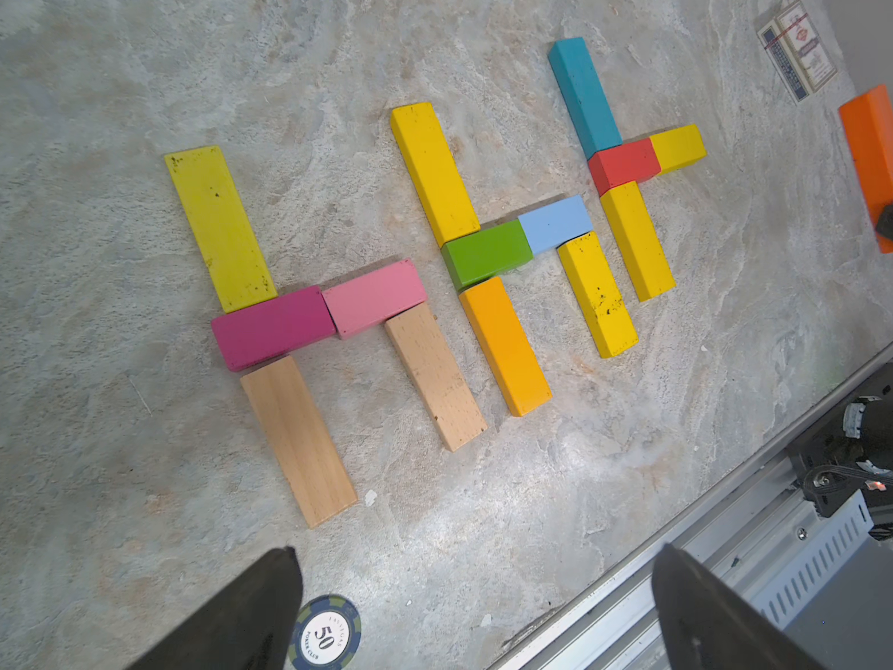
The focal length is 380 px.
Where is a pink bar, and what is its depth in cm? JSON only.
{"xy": [285, 322], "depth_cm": 22.5}
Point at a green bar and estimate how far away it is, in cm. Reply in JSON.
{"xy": [488, 253], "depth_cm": 27.5}
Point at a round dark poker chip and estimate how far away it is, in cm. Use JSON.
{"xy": [324, 644], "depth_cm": 21.8}
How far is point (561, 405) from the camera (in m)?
0.288
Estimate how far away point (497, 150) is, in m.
0.292
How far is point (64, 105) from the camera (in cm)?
20.4
